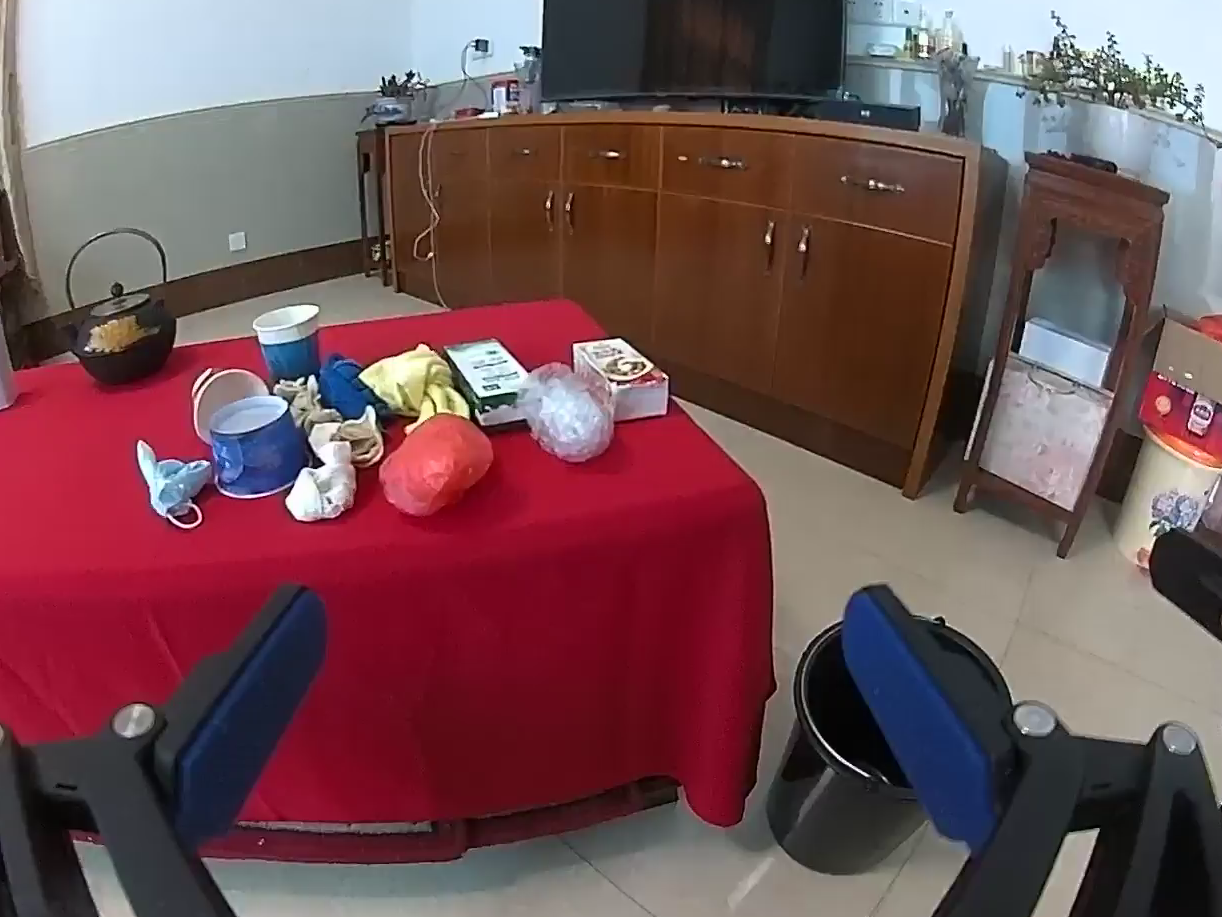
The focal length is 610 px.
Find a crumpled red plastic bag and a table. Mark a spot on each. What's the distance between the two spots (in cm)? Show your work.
Crumpled red plastic bag: at (436, 466), depth ≈ 37.4 cm
Table: at (303, 570), depth ≈ 35.7 cm
Gap across the image ≈ 11.2 cm
Depth gap = 37.4 − 35.7 = 1.7 cm
Distance = √(gap across the image² + depth gap²) = √(11.2² + 1.7²) = 11.3 cm
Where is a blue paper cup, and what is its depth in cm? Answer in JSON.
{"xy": [257, 443], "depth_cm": 40.7}
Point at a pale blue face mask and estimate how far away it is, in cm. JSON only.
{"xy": [170, 484], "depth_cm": 36.9}
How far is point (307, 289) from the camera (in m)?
2.791
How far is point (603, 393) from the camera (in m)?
0.531
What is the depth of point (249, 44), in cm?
220.1
